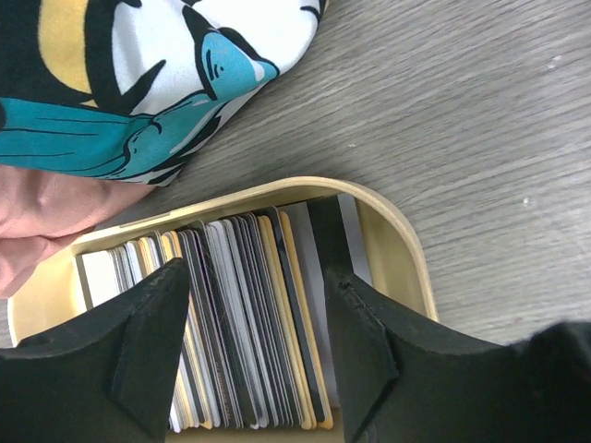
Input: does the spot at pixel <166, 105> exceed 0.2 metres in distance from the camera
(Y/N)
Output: N
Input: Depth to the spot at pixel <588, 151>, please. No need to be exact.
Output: Around 14 centimetres.
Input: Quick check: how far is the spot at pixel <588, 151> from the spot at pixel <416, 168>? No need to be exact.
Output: Best guess: 5 centimetres.
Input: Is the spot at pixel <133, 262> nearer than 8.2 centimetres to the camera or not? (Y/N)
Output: N
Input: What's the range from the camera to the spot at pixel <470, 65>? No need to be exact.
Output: The spot at pixel <470, 65> sits about 15 centimetres away.
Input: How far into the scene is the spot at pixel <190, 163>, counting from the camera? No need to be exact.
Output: It's about 19 centimetres away.
